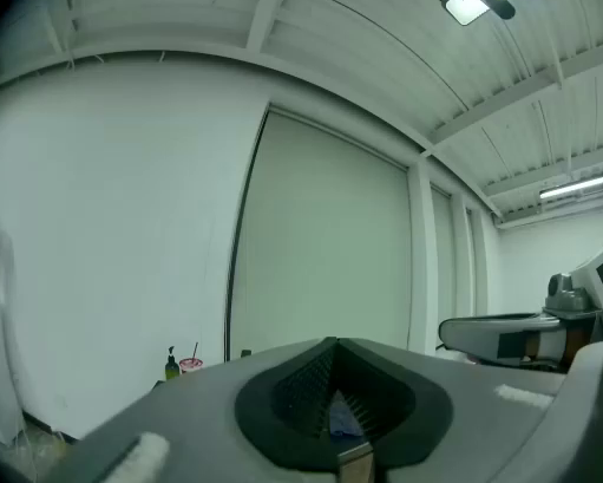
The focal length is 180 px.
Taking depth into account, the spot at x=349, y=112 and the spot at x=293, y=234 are 1143 mm apart.
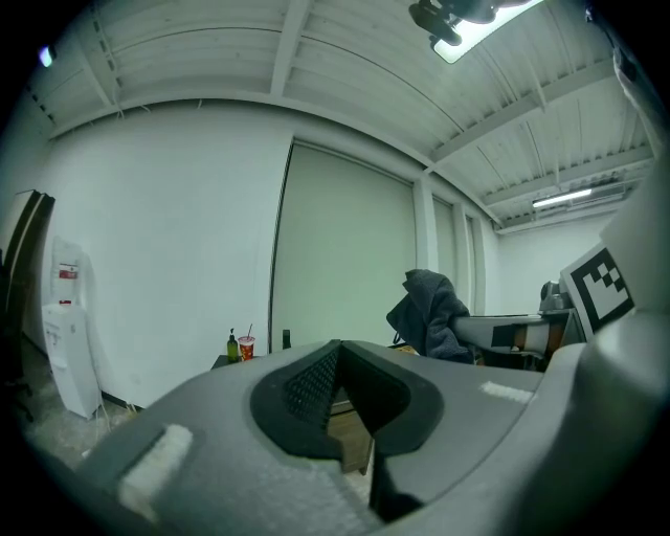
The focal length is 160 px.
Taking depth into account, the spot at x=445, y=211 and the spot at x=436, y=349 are 2734 mm apart.
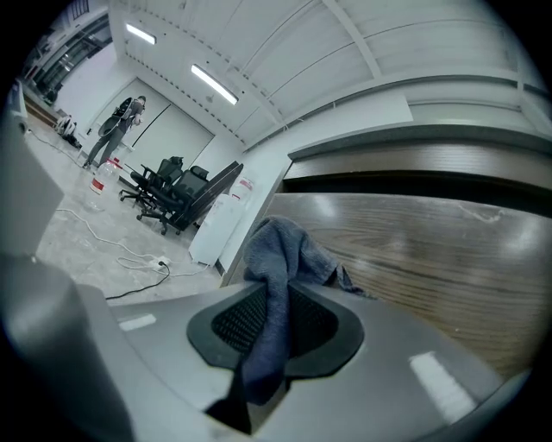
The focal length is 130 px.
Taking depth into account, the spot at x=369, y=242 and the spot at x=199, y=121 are 4295 mm apart.
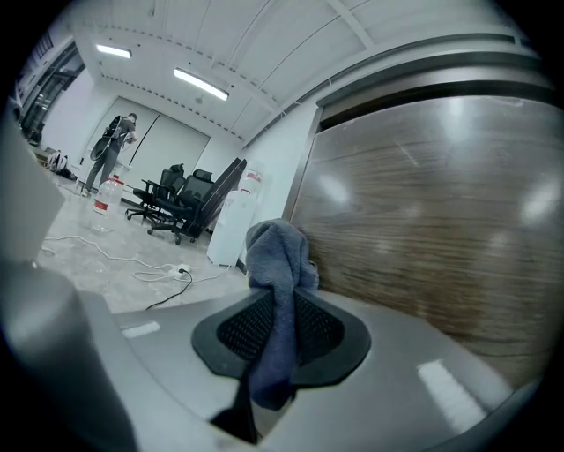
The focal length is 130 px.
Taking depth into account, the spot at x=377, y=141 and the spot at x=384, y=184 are 49 mm apart.
